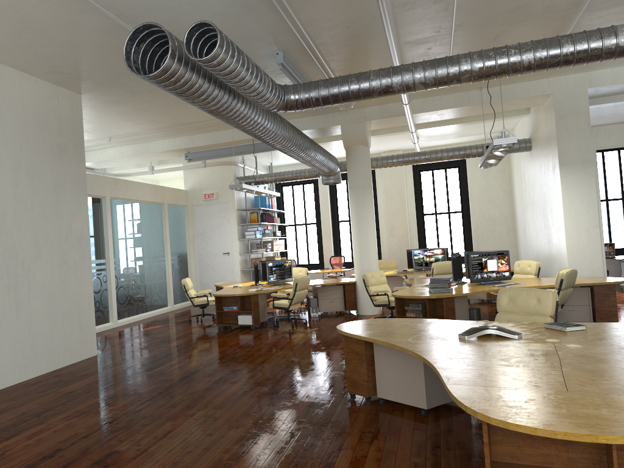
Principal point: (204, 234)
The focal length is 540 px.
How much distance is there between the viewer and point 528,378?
3331 millimetres

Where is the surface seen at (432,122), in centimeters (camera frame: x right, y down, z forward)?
(568, -276, 1340)

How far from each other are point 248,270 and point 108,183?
5886mm

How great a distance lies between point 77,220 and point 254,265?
4.66m

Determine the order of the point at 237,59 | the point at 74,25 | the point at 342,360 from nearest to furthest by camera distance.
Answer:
the point at 237,59 < the point at 74,25 < the point at 342,360

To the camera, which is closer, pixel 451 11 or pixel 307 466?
pixel 307 466

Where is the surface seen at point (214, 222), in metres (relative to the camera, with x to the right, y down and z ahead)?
(0.33, -0.36, 16.34)

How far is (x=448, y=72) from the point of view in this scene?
617 cm

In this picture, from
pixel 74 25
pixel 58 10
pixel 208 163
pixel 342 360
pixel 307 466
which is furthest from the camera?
pixel 208 163

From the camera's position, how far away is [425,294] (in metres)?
8.31

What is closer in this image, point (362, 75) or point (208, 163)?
point (362, 75)

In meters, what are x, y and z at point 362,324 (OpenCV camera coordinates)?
(1.71, 0.98, 5.83)

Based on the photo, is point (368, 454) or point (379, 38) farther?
point (379, 38)

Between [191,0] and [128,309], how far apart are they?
8.62m

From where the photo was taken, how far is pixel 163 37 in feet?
17.9

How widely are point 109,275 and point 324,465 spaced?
29.5 ft

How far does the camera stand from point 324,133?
1249cm

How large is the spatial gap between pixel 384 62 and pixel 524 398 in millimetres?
6828

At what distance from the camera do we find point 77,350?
8.65m

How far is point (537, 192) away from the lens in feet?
40.5

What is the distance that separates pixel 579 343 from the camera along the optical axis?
418 centimetres

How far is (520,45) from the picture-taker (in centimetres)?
591

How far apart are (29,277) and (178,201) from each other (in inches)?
339
